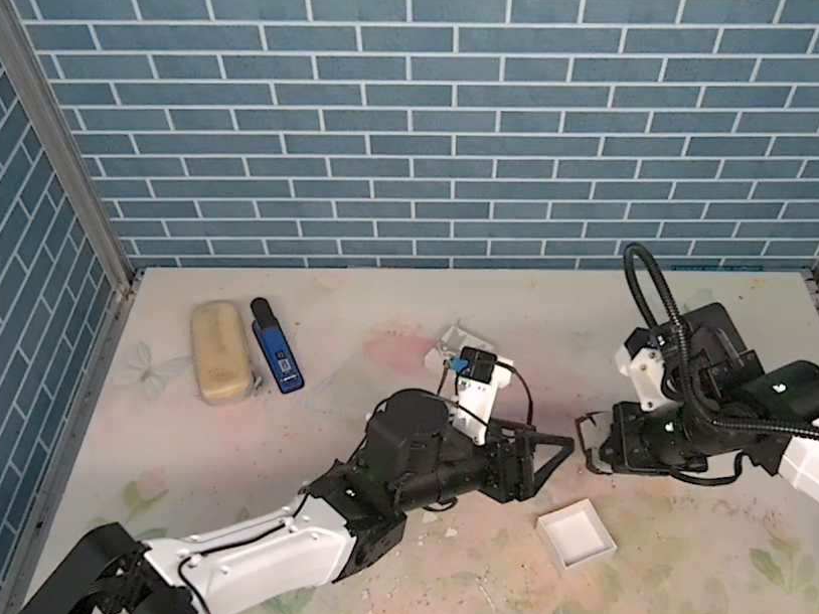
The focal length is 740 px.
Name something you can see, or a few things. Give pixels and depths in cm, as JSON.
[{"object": "white jewelry box base", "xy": [577, 533], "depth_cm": 94.6}, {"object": "beige zippered pencil case", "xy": [222, 373], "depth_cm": 105.1}]
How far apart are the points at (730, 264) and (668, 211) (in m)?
0.178
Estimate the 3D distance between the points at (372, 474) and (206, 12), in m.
0.640
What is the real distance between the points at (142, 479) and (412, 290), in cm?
50.0
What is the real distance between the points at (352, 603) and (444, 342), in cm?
39.0
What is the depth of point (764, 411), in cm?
55.1
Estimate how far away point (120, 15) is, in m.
0.932
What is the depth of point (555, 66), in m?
0.990
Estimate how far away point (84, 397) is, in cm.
113.6
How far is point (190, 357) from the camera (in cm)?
109.1
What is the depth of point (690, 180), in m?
1.140
